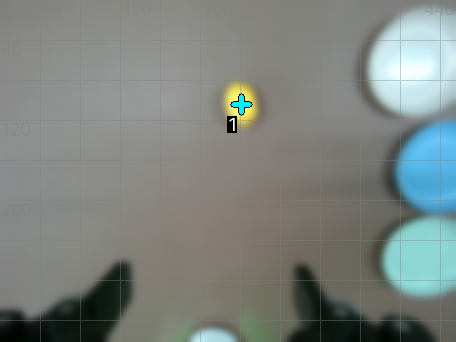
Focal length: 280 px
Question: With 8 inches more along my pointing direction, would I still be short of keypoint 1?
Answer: Yes

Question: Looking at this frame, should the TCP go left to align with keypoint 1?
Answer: No

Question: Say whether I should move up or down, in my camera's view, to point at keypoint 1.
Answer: The answer is up.

